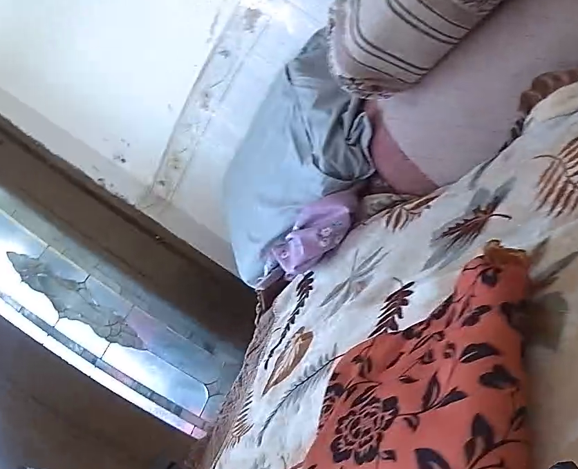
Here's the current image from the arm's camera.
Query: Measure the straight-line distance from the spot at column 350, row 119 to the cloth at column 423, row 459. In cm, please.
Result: 71.8 cm
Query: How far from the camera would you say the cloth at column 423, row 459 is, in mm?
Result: 238 mm
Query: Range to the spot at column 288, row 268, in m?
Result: 0.922 m
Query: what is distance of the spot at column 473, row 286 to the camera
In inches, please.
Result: 12.8 in
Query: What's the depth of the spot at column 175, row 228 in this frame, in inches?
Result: 60.6 in
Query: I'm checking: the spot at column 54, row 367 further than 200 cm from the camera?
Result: no
